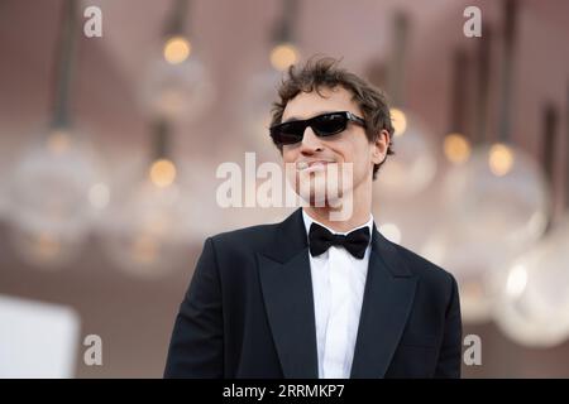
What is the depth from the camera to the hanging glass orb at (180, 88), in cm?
521.9
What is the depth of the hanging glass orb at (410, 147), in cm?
530.5
